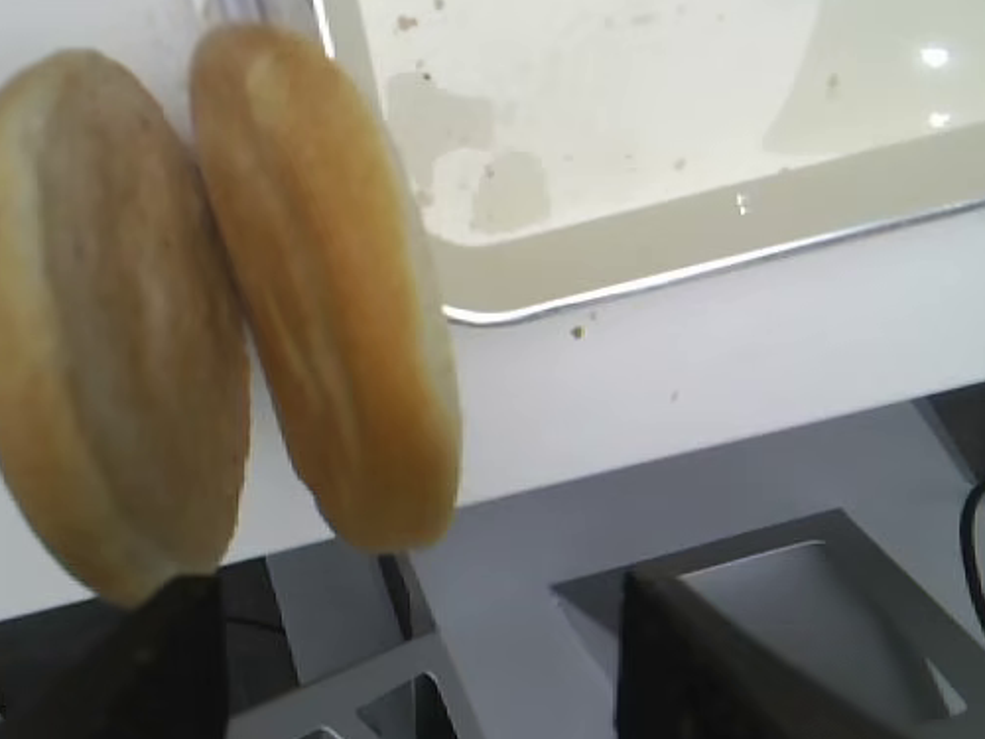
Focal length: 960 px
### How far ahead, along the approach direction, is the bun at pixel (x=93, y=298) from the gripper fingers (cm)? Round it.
4 centimetres

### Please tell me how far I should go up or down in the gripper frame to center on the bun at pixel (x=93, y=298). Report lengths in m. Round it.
up: 0.04 metres

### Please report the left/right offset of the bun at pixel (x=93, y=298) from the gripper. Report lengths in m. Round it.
left: 0.05 metres

